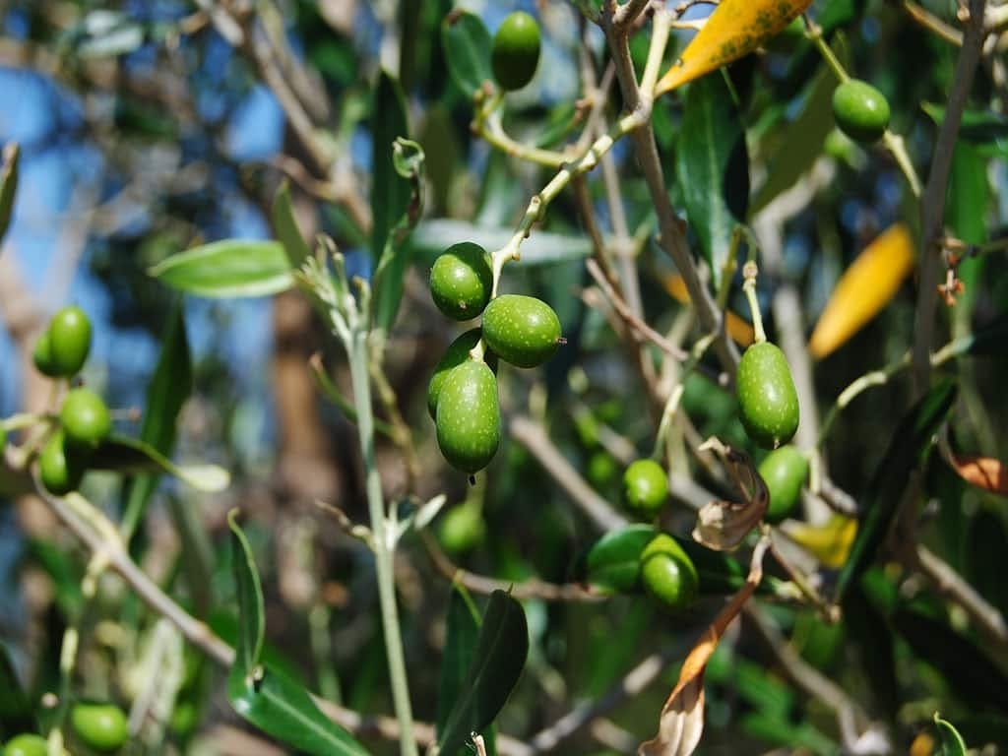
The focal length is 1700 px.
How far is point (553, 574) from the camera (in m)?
0.461
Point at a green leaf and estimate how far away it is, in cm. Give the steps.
Pixel: (387, 196)
Edge pixels: (387, 329), (389, 75)
Size in the image = √((389 - 387)² + (329 - 75)²) = 254 px
Physical size ≈ 5.2 cm
Depth = focal length · physical size / size in the image = 1700 · 5.2 / 254 = 34.8 cm
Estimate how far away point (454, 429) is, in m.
0.255
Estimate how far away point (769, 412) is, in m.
0.270
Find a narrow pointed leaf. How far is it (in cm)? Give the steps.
Pixel: (895, 477)
Edge pixels: (837, 598), (946, 381)
Size in the image = √((946 - 837)² + (598 - 381)²) = 243 px
Physical size ≈ 4.6 cm
Depth = focal length · physical size / size in the image = 1700 · 4.6 / 243 = 32.2 cm
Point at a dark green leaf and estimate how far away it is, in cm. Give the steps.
Pixel: (161, 409)
Edge pixels: (131, 533), (179, 302)
Size in the image = √((179 - 131)² + (533 - 302)²) = 236 px
Physical size ≈ 5.2 cm
Depth = focal length · physical size / size in the image = 1700 · 5.2 / 236 = 37.5 cm
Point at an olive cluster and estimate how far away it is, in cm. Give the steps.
Pixel: (475, 369)
Edge pixels: (468, 472), (488, 254)
Size in the image = √((488 - 468)² + (472 - 254)²) = 219 px
Physical size ≈ 3.3 cm
Depth = focal length · physical size / size in the image = 1700 · 3.3 / 219 = 25.6 cm
